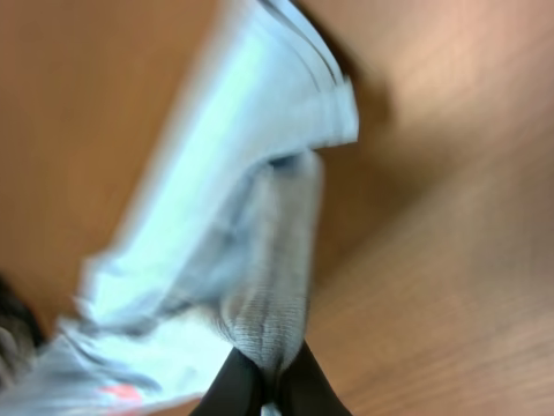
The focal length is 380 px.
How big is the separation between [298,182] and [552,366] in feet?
0.611

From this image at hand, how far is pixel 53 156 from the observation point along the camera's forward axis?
1.438 feet

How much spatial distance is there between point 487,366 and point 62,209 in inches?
18.58

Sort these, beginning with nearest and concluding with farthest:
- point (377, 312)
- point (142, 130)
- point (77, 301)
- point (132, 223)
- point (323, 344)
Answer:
point (377, 312) < point (323, 344) < point (142, 130) < point (132, 223) < point (77, 301)

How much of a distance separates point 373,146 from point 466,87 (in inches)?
2.34

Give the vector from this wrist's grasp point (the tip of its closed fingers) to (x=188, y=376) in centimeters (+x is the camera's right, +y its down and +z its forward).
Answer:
(-9.2, 14.4, 30.1)

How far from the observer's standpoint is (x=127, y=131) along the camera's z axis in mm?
352

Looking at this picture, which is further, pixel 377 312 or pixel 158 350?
pixel 158 350

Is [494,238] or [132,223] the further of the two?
[132,223]

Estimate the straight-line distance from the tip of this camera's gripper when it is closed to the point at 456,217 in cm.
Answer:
16.6

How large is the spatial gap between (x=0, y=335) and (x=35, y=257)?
145mm

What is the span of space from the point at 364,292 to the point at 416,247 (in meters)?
0.053

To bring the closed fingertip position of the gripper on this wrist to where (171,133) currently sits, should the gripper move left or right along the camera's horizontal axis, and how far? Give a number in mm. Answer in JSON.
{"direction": "left", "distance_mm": 90}

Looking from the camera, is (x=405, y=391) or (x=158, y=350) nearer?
(x=405, y=391)

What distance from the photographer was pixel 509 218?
0.204m

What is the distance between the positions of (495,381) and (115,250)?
37.7cm

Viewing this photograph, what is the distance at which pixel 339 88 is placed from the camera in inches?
9.11

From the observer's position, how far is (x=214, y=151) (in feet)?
0.988

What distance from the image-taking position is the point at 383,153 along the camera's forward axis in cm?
23.0

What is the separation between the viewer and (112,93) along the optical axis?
34.8 centimetres

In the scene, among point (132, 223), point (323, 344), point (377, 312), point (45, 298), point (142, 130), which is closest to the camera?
point (377, 312)

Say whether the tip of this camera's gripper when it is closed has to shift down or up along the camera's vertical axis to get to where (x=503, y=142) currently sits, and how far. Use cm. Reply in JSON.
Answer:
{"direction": "up", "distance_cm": 6.8}

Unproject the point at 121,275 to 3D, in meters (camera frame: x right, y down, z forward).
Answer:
(-0.173, 0.075, 0.414)

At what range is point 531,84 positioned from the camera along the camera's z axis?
7.17 inches

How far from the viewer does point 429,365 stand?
0.256 m

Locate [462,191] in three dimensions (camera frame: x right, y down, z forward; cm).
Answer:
(10.5, -1.0, 21.3)

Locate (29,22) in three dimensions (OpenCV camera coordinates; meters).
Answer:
(-0.262, -0.196, 0.386)
